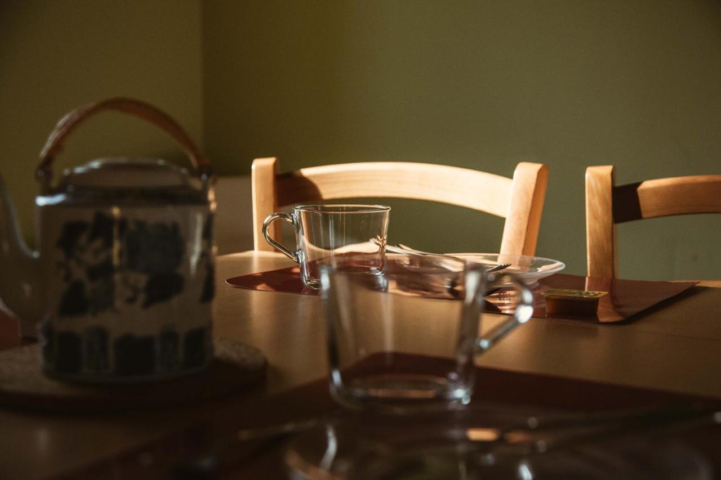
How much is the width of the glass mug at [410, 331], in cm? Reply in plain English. Width-wise, the glass mug at [410, 331] comes in at 10.0 cm.
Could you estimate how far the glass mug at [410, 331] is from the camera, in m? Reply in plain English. From where the picture was taken, the glass mug at [410, 331] is about 0.728 m away.
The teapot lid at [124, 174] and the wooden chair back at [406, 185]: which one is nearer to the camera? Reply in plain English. Weighing the teapot lid at [124, 174] against the wooden chair back at [406, 185] for camera distance, the nearer is the teapot lid.
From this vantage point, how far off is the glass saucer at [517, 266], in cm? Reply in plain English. In this image, the depth of the glass saucer at [517, 266] is roughly 116.7 cm.
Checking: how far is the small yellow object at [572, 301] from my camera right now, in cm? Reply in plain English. Along the camera's viewing axis, the small yellow object at [572, 301] is 97.5 cm out.
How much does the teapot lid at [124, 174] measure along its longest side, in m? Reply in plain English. Measured along its longest side, the teapot lid at [124, 174] is about 0.078 m.
